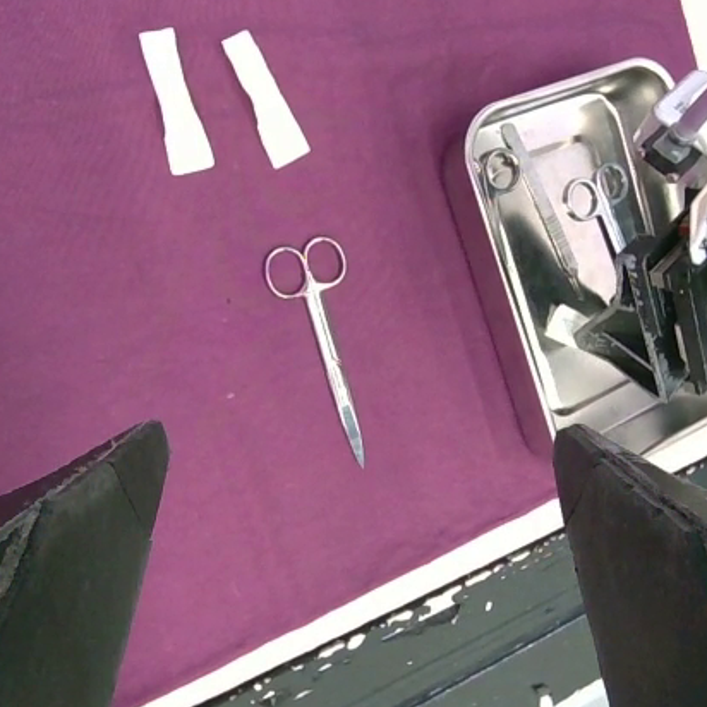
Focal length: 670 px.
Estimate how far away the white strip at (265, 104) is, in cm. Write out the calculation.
Real span ≈ 7.3 cm
Endpoints: (231, 36), (293, 160)
Span in the image = sqrt((293 - 231)^2 + (160 - 36)^2) = 139 px
Depth = focal length * real span / span in the image = 670 * 7.3 / 139 = 35.2 cm
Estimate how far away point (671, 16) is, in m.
0.465
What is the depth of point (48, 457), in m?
0.346
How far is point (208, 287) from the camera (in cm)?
36.9
